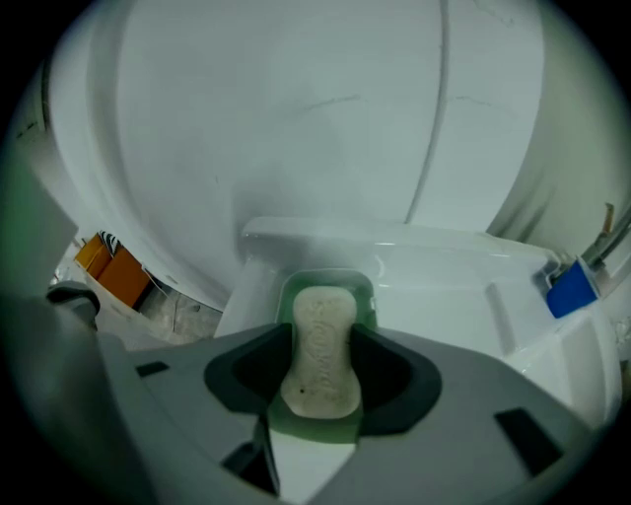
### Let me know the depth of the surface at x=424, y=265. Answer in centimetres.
12.8 centimetres.

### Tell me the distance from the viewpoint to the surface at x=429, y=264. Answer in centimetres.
12.8 centimetres.

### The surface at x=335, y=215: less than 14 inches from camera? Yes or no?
Yes.

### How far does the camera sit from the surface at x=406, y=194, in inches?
4.5 inches.

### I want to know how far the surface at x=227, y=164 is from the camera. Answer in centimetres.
12.6 centimetres.

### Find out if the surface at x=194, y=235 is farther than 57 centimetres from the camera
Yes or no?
No.

